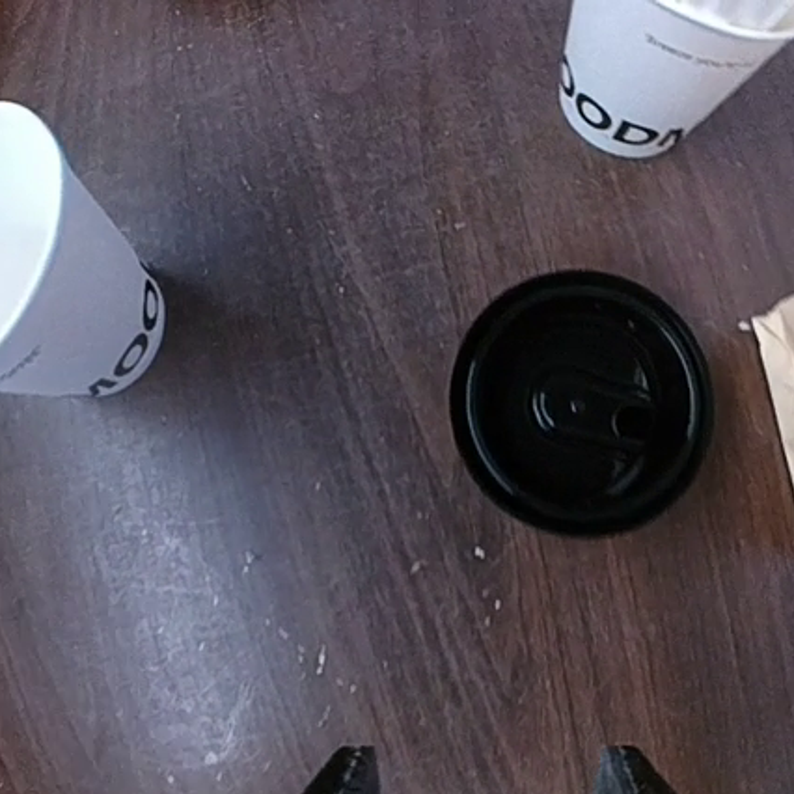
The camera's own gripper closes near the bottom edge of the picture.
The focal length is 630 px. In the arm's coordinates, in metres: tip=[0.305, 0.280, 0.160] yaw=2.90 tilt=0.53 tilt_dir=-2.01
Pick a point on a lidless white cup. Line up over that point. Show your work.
Lidless white cup: pixel (8, 287)
Spot straight below the gripper: (441, 624)
Gap right in the picture ~ -0.116 m
Gap up in the picture ~ 0.100 m
Picture right, in the arm's axes = (cos(yaw), sin(yaw)) = (cos(2.90), sin(2.90)) = (-0.971, 0.239)
Picture up, in the arm's axes = (-sin(yaw), cos(yaw)) = (-0.239, -0.971)
Move = gap right * picture right + gap up * picture up = -0.116 * (-0.971, 0.239) + 0.100 * (-0.239, -0.971) = (0.089, -0.125) m
New position = tip + move = (0.305, 0.280) + (0.089, -0.125) = (0.394, 0.155) m
Length of the move = sqrt(0.089**2 + (-0.125)**2) = 0.153 m
Lined up before the move (within 0.02 m)? 0.153 >= 0.02, so no
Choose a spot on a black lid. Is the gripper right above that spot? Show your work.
Black lid: pixel (580, 392)
Spot straight below the gripper: (441, 624)
Gap right in the picture ~ 0.049 m
Gap up in the picture ~ 0.084 m
Picture right, in the arm's axes = (cos(yaw), sin(yaw)) = (cos(2.90), sin(2.90)) = (-0.971, 0.239)
Picture up, in the arm's axes = (-sin(yaw), cos(yaw)) = (-0.239, -0.971)
Move = gap right * picture right + gap up * picture up = 0.049 * (-0.971, 0.239) + 0.084 * (-0.239, -0.971) = (-0.068, -0.070) m
New position = tip + move = (0.305, 0.280) + (-0.068, -0.070) = (0.237, 0.210) m
Length of the move = sqrt((-0.068)**2 + (-0.070)**2) = 0.098 m
Lined up (within 0.02 m)? 0.098 >= 0.02, so no
